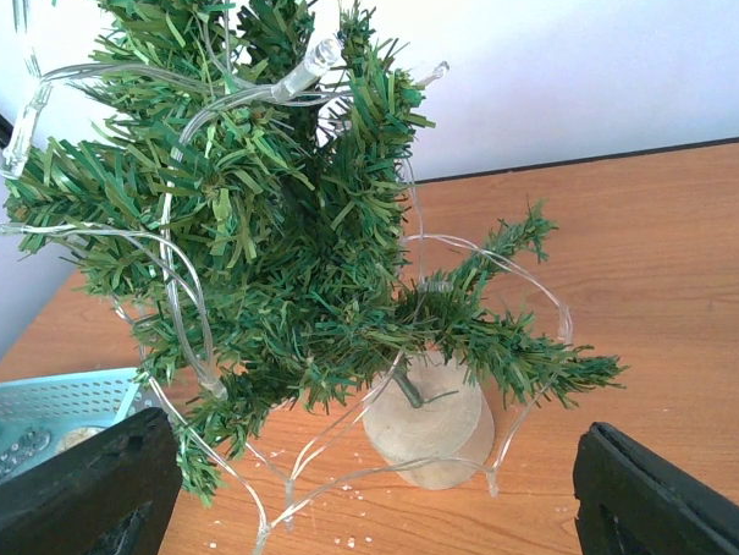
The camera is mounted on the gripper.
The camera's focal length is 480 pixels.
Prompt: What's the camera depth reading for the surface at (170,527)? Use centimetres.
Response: Close to 42.5 cm.

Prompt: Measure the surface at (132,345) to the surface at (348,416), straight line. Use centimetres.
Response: Roughly 34.4 cm.

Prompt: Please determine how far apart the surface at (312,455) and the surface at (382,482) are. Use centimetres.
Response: About 6.6 cm.

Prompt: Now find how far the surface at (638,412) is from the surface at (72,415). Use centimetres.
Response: It's about 57.0 cm.

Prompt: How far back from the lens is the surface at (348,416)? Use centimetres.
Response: The camera is 43.4 cm from the surface at (348,416).

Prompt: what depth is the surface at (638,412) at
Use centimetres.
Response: About 34.6 cm from the camera.

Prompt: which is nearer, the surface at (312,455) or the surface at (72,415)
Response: Closer: the surface at (312,455)

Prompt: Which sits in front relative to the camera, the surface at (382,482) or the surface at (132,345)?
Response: That would be the surface at (382,482).

